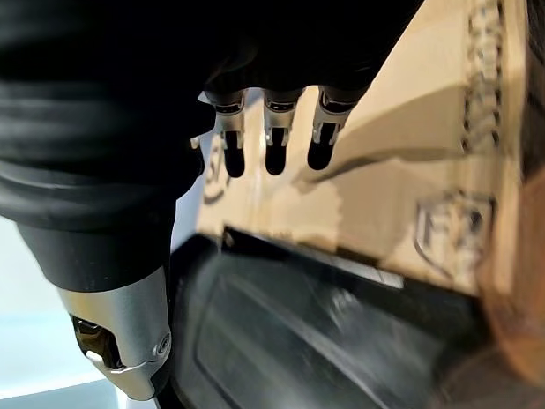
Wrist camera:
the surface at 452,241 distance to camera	151 mm.
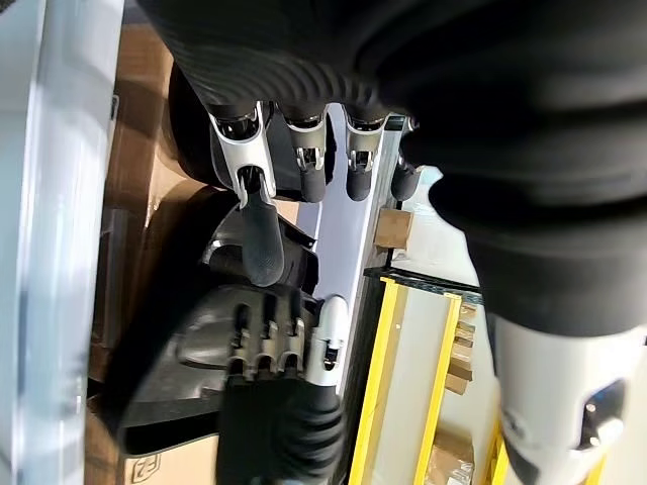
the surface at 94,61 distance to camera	145 mm.
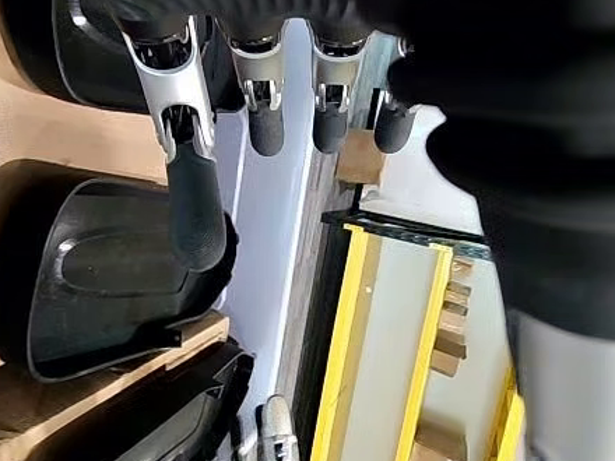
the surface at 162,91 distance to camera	118 mm.
